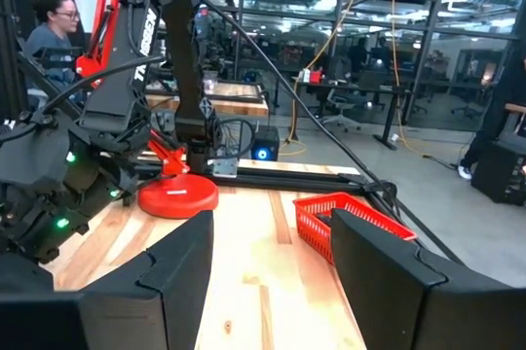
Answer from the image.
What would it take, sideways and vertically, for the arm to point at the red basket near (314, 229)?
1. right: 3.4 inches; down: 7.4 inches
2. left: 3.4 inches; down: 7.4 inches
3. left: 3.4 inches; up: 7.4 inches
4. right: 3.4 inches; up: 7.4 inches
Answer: 1. right: 3.4 inches; down: 7.4 inches
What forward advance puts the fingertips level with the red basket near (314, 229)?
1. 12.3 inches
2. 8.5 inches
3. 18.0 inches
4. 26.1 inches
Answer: 1. 12.3 inches
